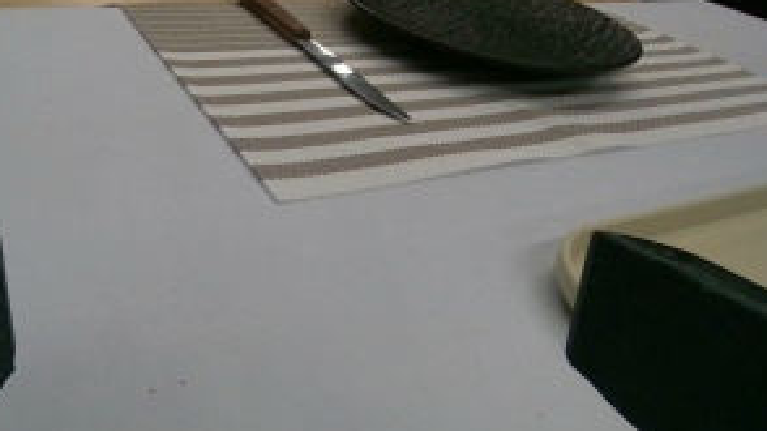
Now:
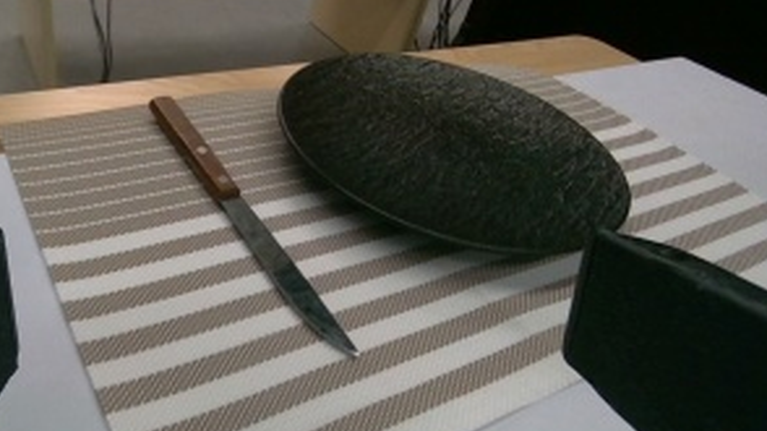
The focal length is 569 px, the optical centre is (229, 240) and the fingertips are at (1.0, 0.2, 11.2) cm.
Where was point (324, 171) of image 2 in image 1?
[380, 14]
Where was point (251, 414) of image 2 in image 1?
[329, 139]
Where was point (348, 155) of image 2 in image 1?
[400, 9]
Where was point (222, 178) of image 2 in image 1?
[297, 25]
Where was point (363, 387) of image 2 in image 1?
[417, 137]
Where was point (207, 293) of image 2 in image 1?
[288, 84]
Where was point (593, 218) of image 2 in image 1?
[609, 61]
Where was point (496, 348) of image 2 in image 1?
[526, 130]
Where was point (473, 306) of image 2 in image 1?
[506, 110]
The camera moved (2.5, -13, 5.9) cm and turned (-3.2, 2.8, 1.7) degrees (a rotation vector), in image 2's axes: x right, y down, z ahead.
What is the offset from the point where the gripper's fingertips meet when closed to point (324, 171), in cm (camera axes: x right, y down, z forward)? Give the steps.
In image 1: (380, 14)
Lens distortion: small
With the camera's turn undone = (380, 14) rotated by (3.2, -2.8, -1.7) degrees = (347, -25)
Disparity in y = -25 − 171 = -196 px
Pixels from centre = -25 − 240 = -265 px
Depth = (focal length × move down − pixels from centre × move ahead) / disparity = (569 × (-13) − (-265) × 5.9) / (-196) = (-7397 − (-1563.5)) / (-196) = -5833.5 / (-196) = 29.8 cm
Right of the camera = (x − centre x) × depth / focal length = (324 − 229) × 29.8 / 569 = 5.0 cm
Down from the camera = (y − centre y) × depth / focal length = (171 − 240) × 29.8 / 569 = -3.6 cm
Offset = (right, down, depth) − fingertips = (5.0, -3.6, 29.8) − (1.0, 0.2, 11.2) = (4.0, -3.8, 18.6) cm
Between the fingers? no
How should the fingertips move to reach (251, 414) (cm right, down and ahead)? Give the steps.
In image 1: (329, 139)
Lens distortion: small
With the camera's turn undone = (329, 139) rotated by (3.2, -2.8, -1.7) degrees = (298, 104)
Disparity in y = 104 − 414 = -310 px
Pixels from centre = 104 − 240 = -136 px
Depth = (focal length × move down − pixels from centre × move ahead) / disparity = (569 × (-13) − (-136) × 5.9) / (-310) = (-7397 − (-802.4)) / (-310) = -6594.6 / (-310) = 21.3 cm
Right of the camera = (x − centre x) × depth / focal length = (251 − 229) × 21.3 / 569 = 0.8 cm
Down from the camera = (y − centre y) × depth / focal length = (414 − 240) × 21.3 / 569 = 6.5 cm
Offset = (right, down, depth) − fingertips = (0.8, 6.5, 21.3) − (1.0, 0.2, 11.2) = (-0.2, 6.3, 10.1) cm
Between the fingers? no
